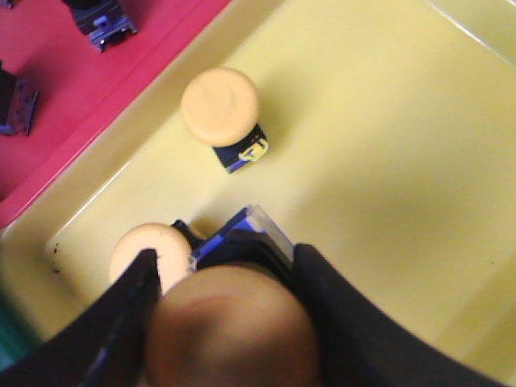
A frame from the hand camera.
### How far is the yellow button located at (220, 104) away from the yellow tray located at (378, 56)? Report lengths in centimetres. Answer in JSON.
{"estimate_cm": 12.4}

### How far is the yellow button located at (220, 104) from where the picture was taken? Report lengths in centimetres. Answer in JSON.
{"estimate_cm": 21.0}

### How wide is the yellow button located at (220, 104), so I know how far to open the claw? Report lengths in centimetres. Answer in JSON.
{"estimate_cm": 3.7}

